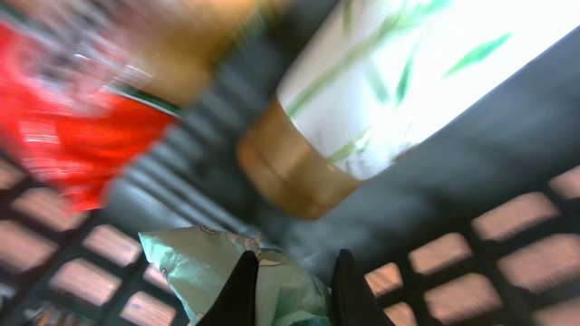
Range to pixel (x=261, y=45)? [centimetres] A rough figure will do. Roughly 12 centimetres.
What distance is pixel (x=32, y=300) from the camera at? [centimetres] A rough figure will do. 13 centimetres from the camera.
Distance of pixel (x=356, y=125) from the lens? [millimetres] It's about 96 millimetres away.
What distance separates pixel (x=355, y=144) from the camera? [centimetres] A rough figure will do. Roughly 10 centimetres.
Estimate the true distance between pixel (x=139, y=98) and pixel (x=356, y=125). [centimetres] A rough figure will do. My estimate is 8 centimetres.
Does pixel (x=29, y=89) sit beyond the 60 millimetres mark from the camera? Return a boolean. true
